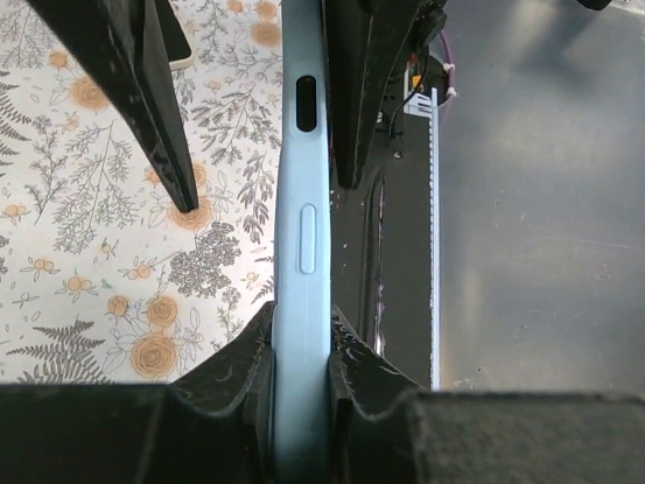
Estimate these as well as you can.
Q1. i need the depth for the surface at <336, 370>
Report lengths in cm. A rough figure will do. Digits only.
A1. 9

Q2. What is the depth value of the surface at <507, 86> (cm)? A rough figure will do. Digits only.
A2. 64

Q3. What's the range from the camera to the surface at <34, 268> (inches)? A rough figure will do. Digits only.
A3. 16

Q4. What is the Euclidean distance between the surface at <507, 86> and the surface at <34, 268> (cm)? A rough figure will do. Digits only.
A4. 61

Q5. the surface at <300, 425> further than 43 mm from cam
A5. Yes

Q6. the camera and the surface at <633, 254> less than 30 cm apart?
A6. No

